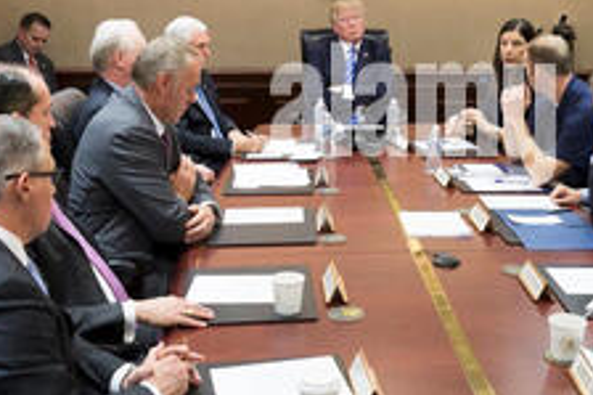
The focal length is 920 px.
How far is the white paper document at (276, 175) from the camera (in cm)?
386.3
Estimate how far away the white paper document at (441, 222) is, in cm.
317.4
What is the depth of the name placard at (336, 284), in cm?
240.2
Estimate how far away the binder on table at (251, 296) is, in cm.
229.5
